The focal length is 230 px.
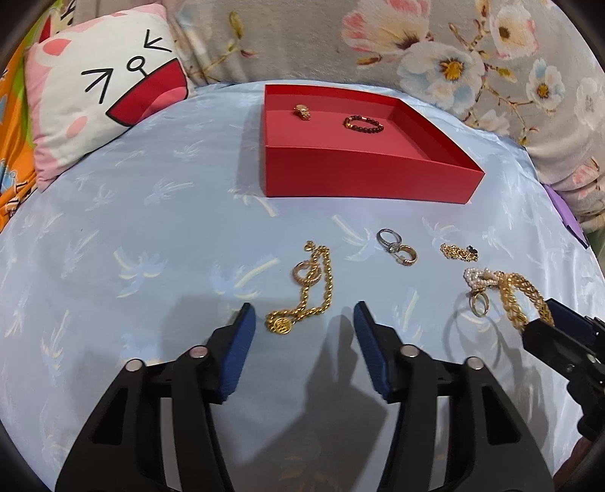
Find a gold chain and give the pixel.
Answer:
(309, 287)

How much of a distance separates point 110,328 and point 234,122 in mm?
312

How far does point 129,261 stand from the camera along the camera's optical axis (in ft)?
0.445

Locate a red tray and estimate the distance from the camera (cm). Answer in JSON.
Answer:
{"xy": [363, 177], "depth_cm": 19.0}

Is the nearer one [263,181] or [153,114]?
[263,181]

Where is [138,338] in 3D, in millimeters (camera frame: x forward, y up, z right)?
(104, -55, -97)

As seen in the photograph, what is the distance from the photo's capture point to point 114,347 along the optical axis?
3.76 inches

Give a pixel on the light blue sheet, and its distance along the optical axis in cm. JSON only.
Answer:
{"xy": [132, 246], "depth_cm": 14.5}

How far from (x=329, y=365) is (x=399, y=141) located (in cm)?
32.9

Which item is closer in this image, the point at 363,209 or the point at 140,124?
the point at 363,209

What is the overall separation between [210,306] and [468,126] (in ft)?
2.283

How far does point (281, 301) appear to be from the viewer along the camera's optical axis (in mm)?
134

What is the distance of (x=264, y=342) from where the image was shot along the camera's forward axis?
4.60 inches

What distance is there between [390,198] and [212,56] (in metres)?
0.496

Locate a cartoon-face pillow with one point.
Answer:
(102, 98)

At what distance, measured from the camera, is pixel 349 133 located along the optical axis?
0.306m

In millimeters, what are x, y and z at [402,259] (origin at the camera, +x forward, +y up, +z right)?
(163, -10, 74)

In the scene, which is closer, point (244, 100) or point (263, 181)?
point (263, 181)

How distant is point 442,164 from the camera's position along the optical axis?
18.2 cm

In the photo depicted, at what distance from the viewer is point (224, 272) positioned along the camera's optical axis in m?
0.142

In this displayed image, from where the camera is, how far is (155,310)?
0.118 metres
